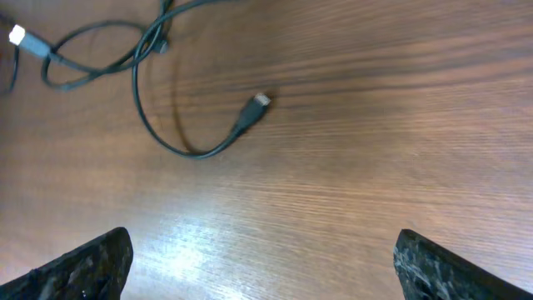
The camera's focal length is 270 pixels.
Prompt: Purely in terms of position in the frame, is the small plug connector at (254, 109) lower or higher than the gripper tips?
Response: Higher.

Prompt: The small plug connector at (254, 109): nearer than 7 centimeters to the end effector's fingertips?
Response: No.

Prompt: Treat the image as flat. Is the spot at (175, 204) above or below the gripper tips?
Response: Above.

